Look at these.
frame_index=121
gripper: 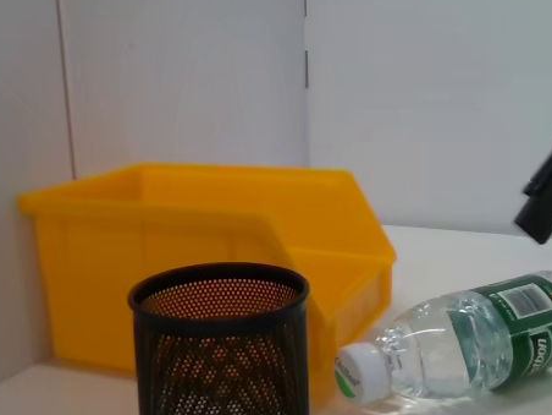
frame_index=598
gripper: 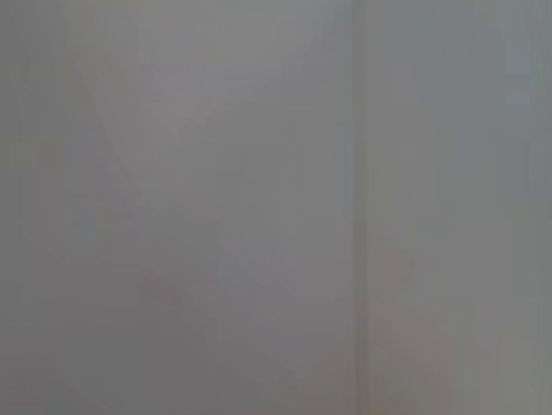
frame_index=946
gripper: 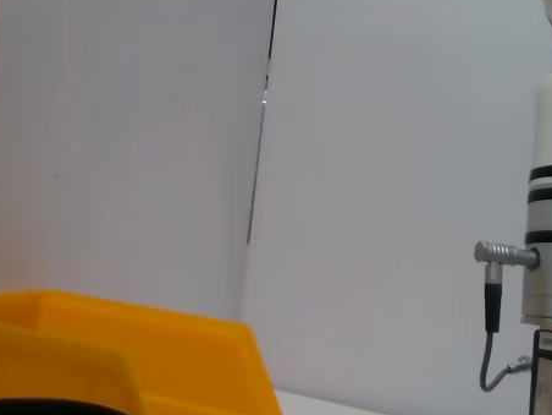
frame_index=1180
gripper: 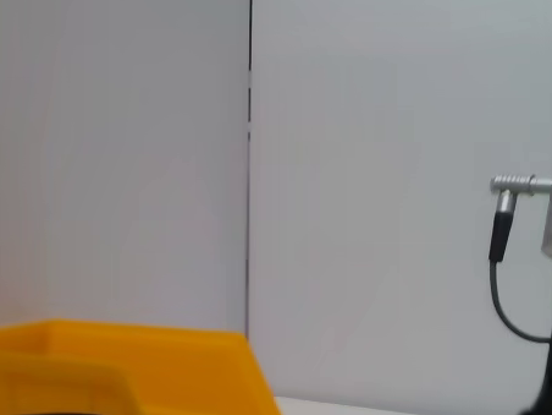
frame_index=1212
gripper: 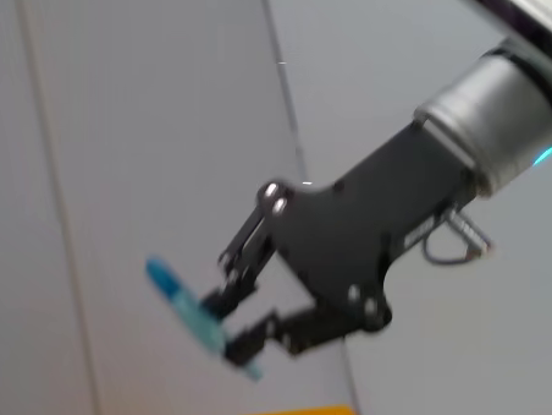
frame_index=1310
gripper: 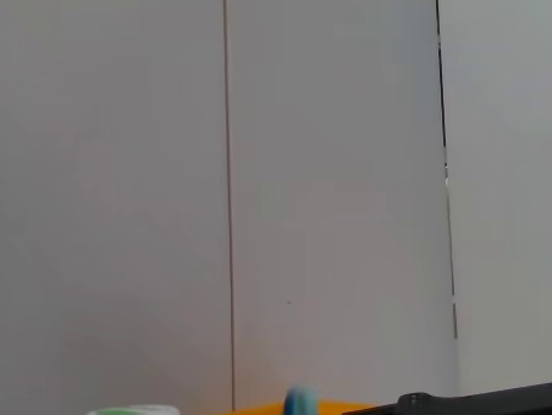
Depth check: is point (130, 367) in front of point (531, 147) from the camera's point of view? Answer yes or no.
yes
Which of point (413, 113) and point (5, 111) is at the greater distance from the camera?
point (413, 113)
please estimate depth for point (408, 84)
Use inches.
36
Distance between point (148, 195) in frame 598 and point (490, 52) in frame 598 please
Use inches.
20
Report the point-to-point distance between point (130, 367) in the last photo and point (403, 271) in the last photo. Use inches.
16
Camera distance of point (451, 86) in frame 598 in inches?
30
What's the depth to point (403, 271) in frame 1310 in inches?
34
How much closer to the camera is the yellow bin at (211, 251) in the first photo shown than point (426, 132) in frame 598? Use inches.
11
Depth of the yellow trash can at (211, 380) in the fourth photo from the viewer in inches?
21
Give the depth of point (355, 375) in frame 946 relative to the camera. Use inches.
32
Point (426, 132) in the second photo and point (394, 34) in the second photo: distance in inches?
4
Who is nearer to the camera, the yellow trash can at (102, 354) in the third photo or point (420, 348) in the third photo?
yellow trash can at (102, 354) in the third photo
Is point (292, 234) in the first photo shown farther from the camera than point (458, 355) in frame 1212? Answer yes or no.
no
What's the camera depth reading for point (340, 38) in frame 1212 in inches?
36
